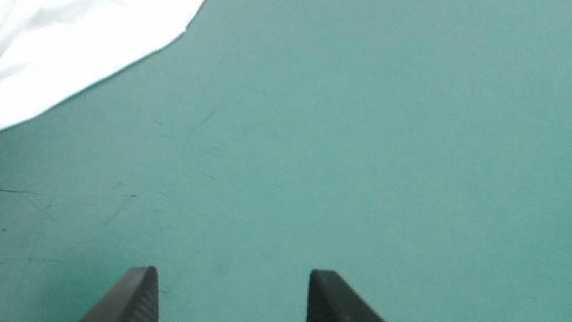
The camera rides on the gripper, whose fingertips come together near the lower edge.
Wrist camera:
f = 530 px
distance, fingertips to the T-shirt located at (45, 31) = 0.298 meters
